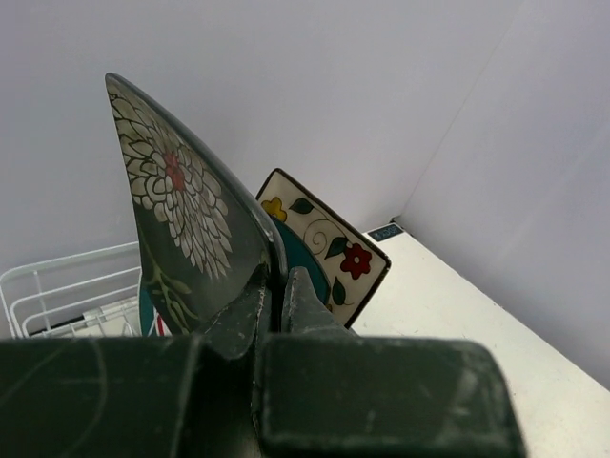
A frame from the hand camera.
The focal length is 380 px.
Depth estimate for the spot at column 409, row 72, please.
[a] 24 inches
[b] 12 inches
[c] 49 inches
[a]

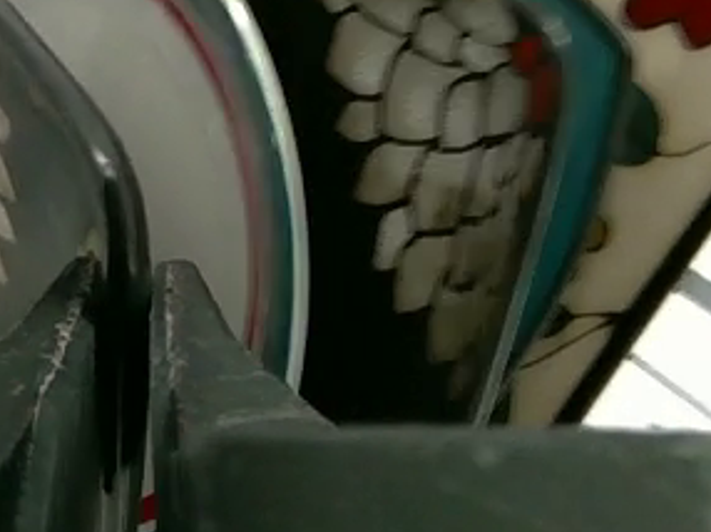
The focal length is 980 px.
Depth estimate for the spot at column 463, row 364, please.
[a] 8 inches
[b] 21 inches
[c] 13 inches
[d] 35 inches
[a]

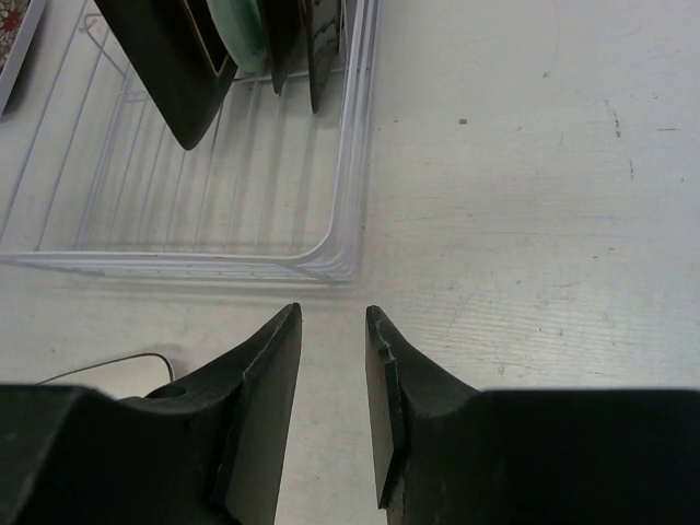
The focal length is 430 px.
Depth estimate for the spot at column 594, row 240, please.
[a] 25 inches
[b] 12 inches
[b]

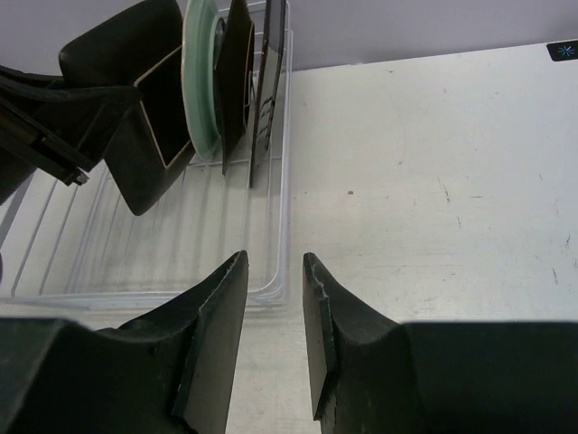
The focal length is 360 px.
Depth estimate for the spot at column 182, row 130, please.
[a] 55 inches
[b] 23 inches
[c] 36 inches
[d] 15 inches
[d]

